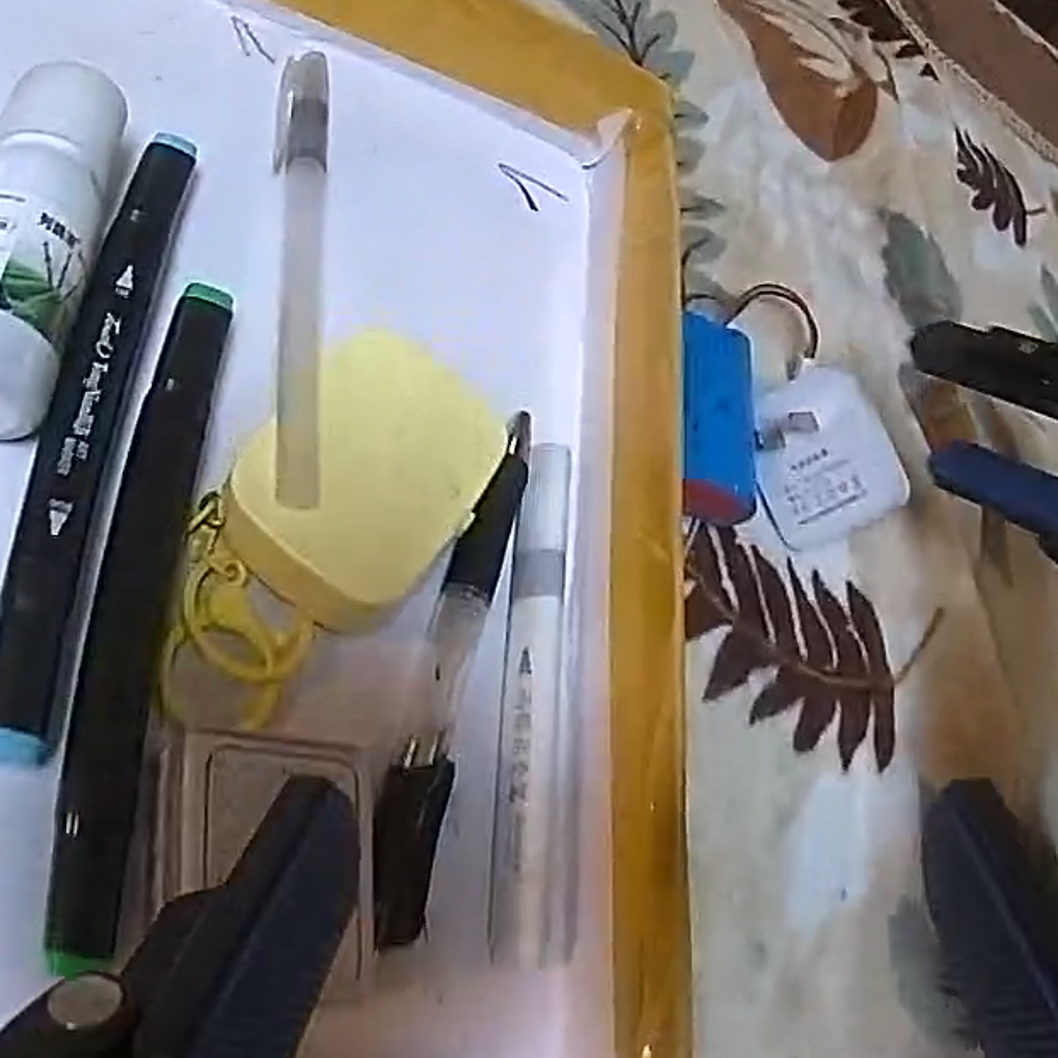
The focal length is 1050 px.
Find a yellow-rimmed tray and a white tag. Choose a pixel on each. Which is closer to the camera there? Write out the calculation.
Yellow-rimmed tray: pixel (641, 419), depth ~ 25.8 cm
White tag: pixel (830, 471), depth ~ 31.5 cm
Comparison: 25.8 < 31.5
Answer: yellow-rimmed tray
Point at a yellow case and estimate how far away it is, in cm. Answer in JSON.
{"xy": [346, 493], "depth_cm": 20.7}
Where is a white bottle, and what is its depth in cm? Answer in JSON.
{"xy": [14, 258], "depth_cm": 16.4}
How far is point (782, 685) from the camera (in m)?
0.303
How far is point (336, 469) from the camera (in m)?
0.207
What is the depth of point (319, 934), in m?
0.096
